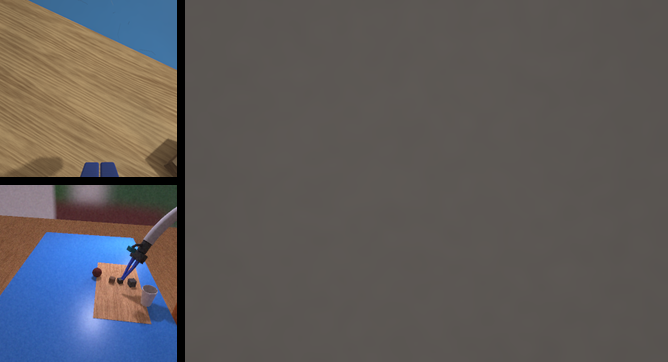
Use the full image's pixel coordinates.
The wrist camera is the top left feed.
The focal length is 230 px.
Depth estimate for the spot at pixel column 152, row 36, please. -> 10.6 inches
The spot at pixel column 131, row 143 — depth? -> 8.6 inches
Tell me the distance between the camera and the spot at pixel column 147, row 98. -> 9.3 inches
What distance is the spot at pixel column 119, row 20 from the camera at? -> 11.1 inches
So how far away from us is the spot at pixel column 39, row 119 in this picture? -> 9.2 inches
